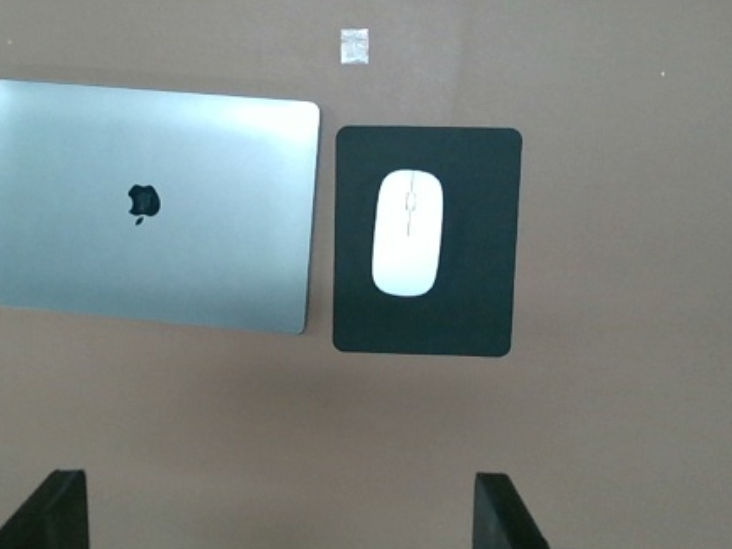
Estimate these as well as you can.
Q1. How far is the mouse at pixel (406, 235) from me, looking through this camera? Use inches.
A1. 23.3 in

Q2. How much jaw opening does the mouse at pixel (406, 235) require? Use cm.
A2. 6.2 cm

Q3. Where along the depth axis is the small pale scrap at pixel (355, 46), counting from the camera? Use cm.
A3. 57.5 cm

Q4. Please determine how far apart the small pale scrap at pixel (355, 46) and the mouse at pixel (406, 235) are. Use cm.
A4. 17.3 cm

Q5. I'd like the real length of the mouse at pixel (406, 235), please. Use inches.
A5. 4.5 in

